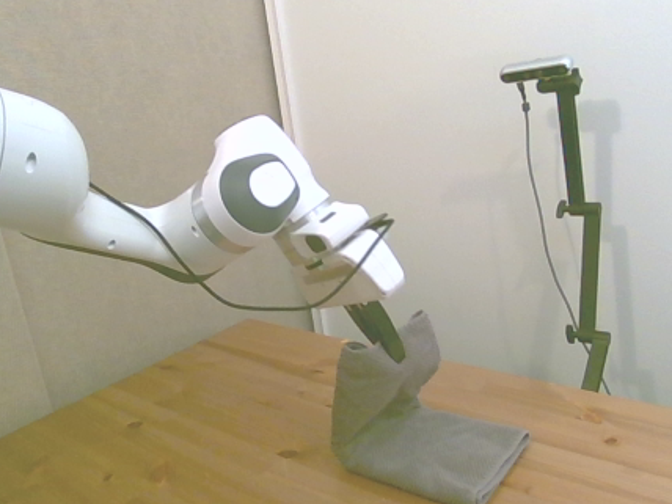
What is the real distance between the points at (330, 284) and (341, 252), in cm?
9.9
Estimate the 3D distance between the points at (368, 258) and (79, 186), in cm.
30.1
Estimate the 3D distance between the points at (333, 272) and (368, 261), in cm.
8.5
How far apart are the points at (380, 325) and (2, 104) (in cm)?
47.1
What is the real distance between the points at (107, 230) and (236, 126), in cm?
18.2
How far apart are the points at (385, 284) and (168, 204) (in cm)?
25.9
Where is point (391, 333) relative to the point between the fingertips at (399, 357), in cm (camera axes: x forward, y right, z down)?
-1.6, -1.1, -3.2
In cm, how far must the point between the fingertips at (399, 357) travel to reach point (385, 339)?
3.8
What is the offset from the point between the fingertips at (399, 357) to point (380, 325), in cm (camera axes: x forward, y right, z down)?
-2.5, -2.6, -4.3
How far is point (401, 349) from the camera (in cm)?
78.1
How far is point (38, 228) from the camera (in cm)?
52.7
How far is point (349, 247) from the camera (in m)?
0.679
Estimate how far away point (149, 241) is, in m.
0.672
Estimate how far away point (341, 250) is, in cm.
68.1
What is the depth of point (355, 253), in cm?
67.4
